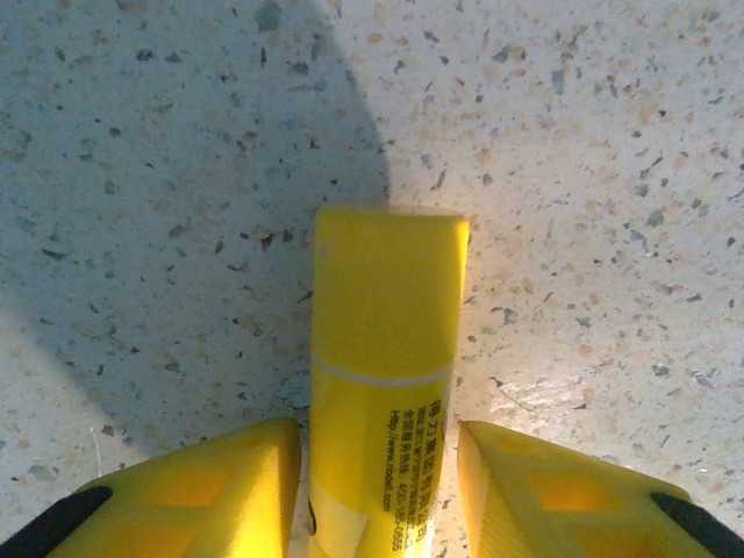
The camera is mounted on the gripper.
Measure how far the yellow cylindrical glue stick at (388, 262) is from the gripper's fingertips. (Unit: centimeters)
4.5 cm
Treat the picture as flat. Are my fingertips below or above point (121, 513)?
above
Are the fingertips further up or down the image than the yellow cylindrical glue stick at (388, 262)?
down
